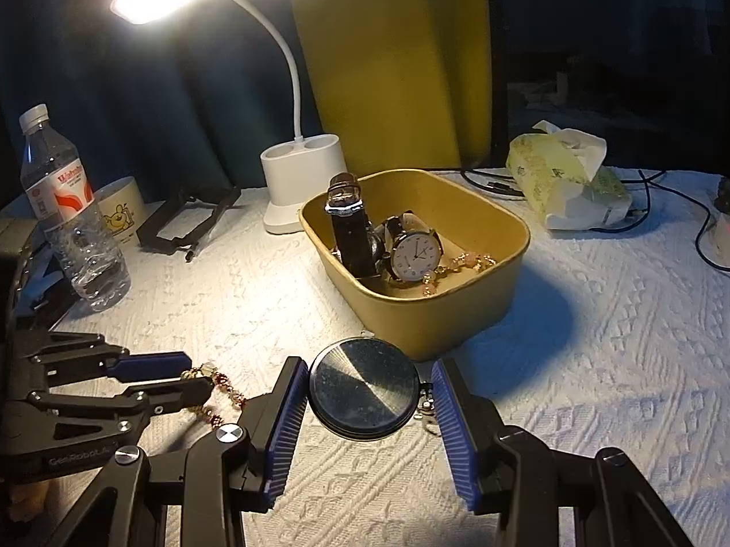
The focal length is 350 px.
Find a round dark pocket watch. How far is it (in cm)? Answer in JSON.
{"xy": [364, 392], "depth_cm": 11.2}
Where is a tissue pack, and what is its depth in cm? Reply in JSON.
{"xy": [568, 185], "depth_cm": 24.6}
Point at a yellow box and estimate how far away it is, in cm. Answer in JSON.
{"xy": [430, 323], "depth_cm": 17.9}
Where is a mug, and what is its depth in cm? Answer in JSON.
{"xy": [120, 211], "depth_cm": 37.4}
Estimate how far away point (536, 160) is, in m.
0.281
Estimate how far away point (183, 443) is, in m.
0.175
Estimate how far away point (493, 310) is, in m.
0.202
